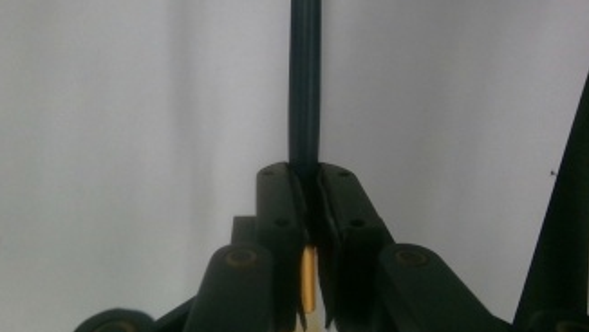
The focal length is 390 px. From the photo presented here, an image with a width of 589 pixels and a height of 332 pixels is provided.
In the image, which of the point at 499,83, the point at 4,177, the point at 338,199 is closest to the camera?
the point at 338,199

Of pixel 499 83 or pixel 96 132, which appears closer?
pixel 96 132

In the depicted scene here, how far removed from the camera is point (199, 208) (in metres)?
0.156

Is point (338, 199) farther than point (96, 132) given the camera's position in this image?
No

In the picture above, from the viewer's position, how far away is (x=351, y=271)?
73 millimetres

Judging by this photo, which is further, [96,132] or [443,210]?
[443,210]

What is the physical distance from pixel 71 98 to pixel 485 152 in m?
0.169

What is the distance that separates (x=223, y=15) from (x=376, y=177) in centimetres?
8.9

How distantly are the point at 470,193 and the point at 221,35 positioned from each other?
0.122 m

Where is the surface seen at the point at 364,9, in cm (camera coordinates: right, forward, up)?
(2.7, 15.7, 6.1)

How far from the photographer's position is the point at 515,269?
179 mm

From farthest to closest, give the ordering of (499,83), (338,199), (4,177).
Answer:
(499,83)
(4,177)
(338,199)

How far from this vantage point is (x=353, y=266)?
7.3 cm

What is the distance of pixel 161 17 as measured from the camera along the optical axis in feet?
0.478

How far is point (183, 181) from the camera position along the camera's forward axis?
0.154 metres

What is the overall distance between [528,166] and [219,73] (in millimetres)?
135

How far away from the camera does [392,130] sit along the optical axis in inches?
6.44

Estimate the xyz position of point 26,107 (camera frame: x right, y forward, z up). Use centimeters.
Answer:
(-10.3, 14.2, 2.3)

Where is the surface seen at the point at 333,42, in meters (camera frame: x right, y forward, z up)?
(0.015, 0.156, 0.049)

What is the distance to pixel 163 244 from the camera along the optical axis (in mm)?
156

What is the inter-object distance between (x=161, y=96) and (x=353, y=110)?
0.250ft

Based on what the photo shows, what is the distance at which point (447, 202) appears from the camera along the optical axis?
171 mm
